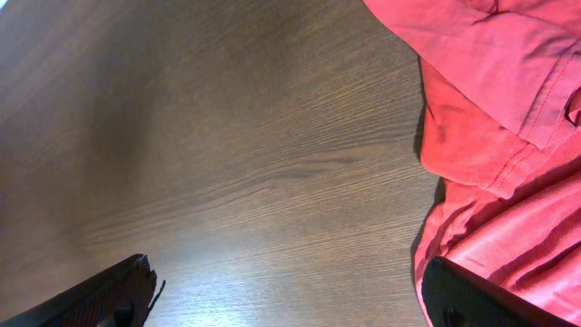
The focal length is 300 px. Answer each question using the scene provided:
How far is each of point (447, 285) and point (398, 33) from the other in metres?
0.24

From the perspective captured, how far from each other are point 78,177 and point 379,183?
0.47 meters

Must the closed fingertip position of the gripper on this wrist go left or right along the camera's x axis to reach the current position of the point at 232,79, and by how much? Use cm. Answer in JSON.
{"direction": "left", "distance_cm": 6.2}

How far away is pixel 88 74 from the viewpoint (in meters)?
0.43

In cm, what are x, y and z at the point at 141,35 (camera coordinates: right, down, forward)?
(-18.9, -16.3, 37.6)

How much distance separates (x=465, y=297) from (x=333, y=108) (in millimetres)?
237

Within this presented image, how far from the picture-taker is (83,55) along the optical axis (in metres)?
0.42

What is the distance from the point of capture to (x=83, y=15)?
41.1 centimetres

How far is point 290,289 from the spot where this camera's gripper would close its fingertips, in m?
0.28

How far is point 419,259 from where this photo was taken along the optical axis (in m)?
0.28

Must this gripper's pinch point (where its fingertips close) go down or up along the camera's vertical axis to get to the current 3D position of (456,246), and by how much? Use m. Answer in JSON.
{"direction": "down", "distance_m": 0.041}

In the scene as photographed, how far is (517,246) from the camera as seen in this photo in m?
0.25

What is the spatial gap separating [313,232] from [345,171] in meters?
0.08

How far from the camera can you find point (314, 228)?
1.069 ft

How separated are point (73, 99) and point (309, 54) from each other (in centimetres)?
38.3

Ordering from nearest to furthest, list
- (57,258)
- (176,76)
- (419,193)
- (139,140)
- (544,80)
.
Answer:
(544,80) → (419,193) → (176,76) → (139,140) → (57,258)

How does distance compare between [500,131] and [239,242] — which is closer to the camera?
[500,131]

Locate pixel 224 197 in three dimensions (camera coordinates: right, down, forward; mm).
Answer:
(-79, 44, 366)

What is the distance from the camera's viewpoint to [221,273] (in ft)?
1.28

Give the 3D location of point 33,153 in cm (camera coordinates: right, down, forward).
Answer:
(-45.4, -1.5, 51.9)

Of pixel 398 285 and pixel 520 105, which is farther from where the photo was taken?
pixel 398 285

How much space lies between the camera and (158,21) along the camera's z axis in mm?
361

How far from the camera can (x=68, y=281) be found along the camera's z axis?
541mm

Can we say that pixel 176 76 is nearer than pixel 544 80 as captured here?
No

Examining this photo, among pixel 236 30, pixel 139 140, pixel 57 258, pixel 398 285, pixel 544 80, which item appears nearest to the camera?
pixel 544 80

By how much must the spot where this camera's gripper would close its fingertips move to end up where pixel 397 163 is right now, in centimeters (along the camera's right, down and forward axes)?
(10.4, -3.3, 18.6)

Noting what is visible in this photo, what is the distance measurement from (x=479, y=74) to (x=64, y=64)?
54.2 cm
